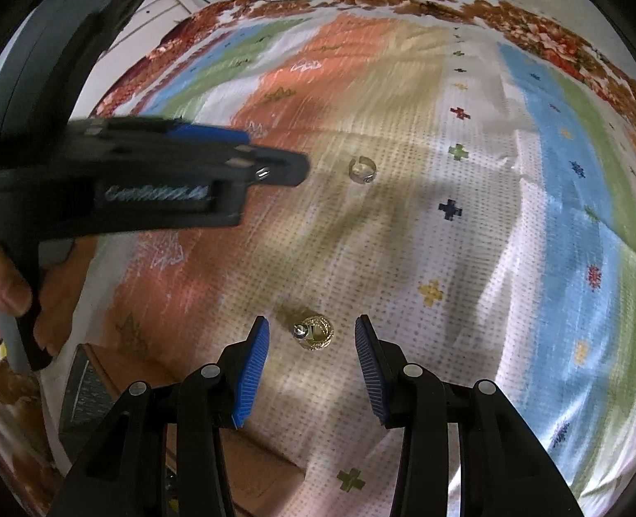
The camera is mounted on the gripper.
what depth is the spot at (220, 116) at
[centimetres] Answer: About 24.6 cm.
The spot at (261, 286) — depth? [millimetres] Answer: About 155 mm.
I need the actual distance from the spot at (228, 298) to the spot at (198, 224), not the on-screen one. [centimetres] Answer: About 10.0 cm.
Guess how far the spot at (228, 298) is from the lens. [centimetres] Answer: About 15.6 cm.
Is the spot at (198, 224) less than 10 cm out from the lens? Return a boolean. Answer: True
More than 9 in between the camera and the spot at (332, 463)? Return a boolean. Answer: False
